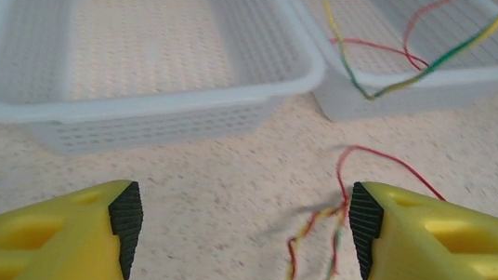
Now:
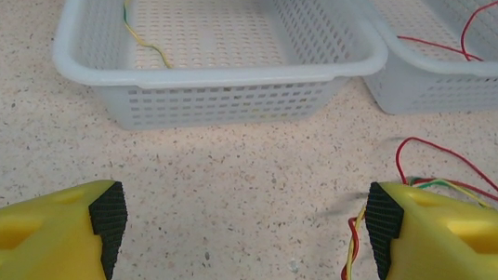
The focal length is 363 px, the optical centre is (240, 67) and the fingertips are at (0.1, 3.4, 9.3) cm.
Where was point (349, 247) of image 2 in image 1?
[290, 267]
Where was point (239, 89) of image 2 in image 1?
[175, 115]
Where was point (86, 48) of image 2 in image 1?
[8, 77]
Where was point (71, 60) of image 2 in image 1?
out of view
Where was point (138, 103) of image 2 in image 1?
[68, 133]
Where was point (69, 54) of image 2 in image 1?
out of view
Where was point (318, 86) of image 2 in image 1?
[256, 105]
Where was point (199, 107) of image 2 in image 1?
[136, 131]
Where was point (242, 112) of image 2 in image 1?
[183, 131]
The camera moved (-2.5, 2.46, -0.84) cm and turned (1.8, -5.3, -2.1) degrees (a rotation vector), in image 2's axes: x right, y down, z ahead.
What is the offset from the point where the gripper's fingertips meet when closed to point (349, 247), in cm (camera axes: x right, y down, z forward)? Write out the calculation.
Same point in image 1: (290, 267)
Lens distortion: small
Without the rotation = (290, 267) rotated by (-1.8, 5.3, 2.1) degrees = (318, 288)
Parallax in y = 288 − 247 = 41 px
Pixels from centre = 288 − 67 = 221 px
Depth = (focal length × move down − pixels from centre × move ahead) / parallax = (363 × 2.46 − 221 × (-0.84)) / 41 = (892.98 − (-185.64)) / 41 = 1078.62 / 41 = 26.3 cm
Right of the camera = (x − centre x) × depth / focal length = (349 − 240) × 26.3 / 363 = 7.9 cm
Down from the camera = (y − centre y) × depth / focal length = (247 − 67) × 26.3 / 363 = 13.0 cm
From the fingertips = (right, down, depth) − fingertips = (7.9, 13.0, 26.3) − (0.1, 3.4, 9.3) = (7.8, 9.6, 17.0) cm
Is that point where the fingertips would close? no
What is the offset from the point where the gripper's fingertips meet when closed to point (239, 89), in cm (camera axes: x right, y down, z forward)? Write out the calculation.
Same point in image 1: (175, 115)
Lens distortion: small
Without the rotation = (175, 115) rotated by (-1.8, 5.3, 2.1) degrees = (207, 124)
Parallax in y = 124 − 89 = 35 px
Pixels from centre = 124 − 67 = 57 px
Depth = (focal length × move down − pixels from centre × move ahead) / parallax = (363 × 2.46 − 57 × (-0.84)) / 35 = (892.98 − (-47.88)) / 35 = 940.86 / 35 = 26.9 cm
Right of the camera = (x − centre x) × depth / focal length = (239 − 240) × 26.9 / 363 = -0.1 cm
Down from the camera = (y − centre y) × depth / focal length = (89 − 67) × 26.9 / 363 = 1.6 cm
From the fingertips = (right, down, depth) − fingertips = (-0.1, 1.6, 26.9) − (0.1, 3.4, 9.3) = (-0.2, -1.8, 17.6) cm
Is that point where the fingertips would close? no
